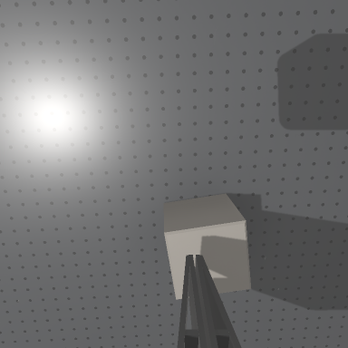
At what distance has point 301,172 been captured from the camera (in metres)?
0.139

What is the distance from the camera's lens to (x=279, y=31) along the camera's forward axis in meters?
0.119

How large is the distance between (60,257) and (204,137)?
11.2 centimetres

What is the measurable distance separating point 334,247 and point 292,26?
0.128 m

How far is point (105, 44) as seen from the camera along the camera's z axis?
11.7 cm

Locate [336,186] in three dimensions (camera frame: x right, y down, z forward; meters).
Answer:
(0.093, 0.007, 0.142)

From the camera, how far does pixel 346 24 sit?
120mm

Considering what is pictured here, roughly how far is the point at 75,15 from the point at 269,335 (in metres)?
0.225

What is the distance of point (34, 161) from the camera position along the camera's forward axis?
130mm

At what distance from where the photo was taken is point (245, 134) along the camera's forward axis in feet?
0.431

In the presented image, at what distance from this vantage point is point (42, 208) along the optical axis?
13.7 centimetres

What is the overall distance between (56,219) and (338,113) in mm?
167

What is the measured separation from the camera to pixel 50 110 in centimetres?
12.3

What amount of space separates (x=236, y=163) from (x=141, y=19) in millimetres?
87

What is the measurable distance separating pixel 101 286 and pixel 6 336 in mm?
78

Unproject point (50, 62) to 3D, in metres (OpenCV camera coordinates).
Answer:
(-0.061, -0.055, 0.117)

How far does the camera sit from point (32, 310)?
15.5 cm

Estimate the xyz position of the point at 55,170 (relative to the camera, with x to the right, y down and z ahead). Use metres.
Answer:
(-0.066, -0.002, 0.132)
